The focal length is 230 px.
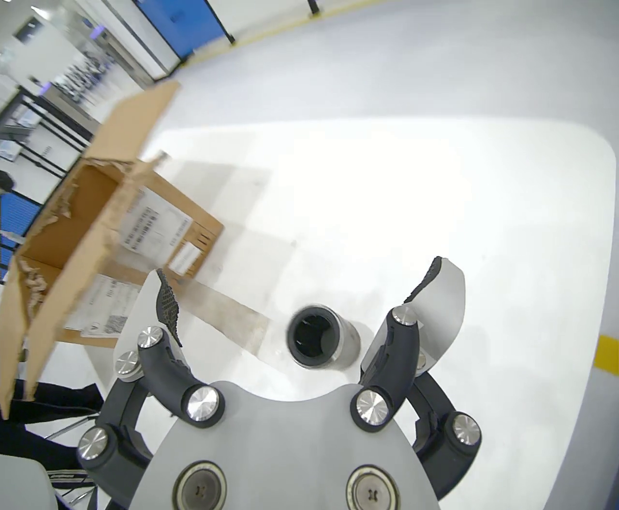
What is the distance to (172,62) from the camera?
3.79m

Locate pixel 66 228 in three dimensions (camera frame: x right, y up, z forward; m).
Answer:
(-0.458, 0.048, 0.445)

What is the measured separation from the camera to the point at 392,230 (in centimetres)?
26.7

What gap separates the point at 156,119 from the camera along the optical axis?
28.3 centimetres

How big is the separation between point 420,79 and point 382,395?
178.0cm

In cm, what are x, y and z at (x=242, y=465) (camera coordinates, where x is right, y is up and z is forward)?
(-1.2, -4.8, 5.0)

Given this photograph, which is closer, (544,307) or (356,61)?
(544,307)

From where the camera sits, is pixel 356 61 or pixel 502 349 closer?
pixel 502 349

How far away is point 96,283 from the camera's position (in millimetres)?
288

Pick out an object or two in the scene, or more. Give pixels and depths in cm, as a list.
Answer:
- cylinder (321,337): 21.0 cm

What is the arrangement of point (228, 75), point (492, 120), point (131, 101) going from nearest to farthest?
point (492, 120) < point (131, 101) < point (228, 75)

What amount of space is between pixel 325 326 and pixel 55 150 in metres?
4.84

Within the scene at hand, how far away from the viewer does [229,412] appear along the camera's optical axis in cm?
6.0

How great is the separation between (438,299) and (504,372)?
0.17 metres

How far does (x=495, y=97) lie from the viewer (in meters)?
1.03

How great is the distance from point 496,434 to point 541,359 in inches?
2.69

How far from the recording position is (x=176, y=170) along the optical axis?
22.95 inches

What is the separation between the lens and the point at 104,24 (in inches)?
126.76
